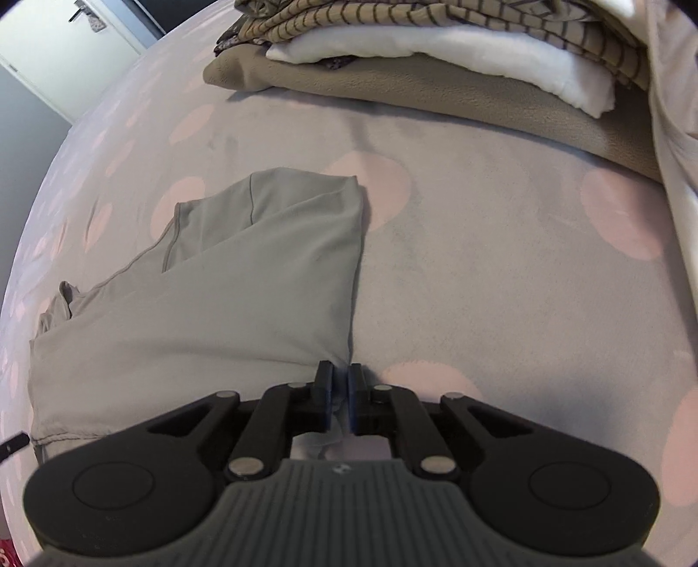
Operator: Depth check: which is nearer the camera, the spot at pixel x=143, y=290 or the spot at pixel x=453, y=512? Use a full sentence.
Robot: When the spot at pixel x=143, y=290 and the spot at pixel x=453, y=512 are compared by distance to the camera, the closer is the spot at pixel x=453, y=512.
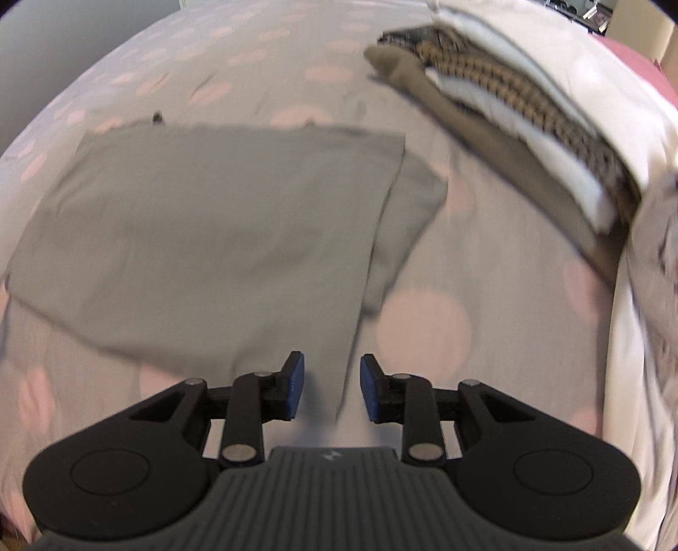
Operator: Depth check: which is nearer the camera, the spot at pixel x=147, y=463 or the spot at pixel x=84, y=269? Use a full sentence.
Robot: When the spot at pixel x=147, y=463 and the spot at pixel x=84, y=269 are compared by distance to the camera, the closer is the spot at pixel x=147, y=463.
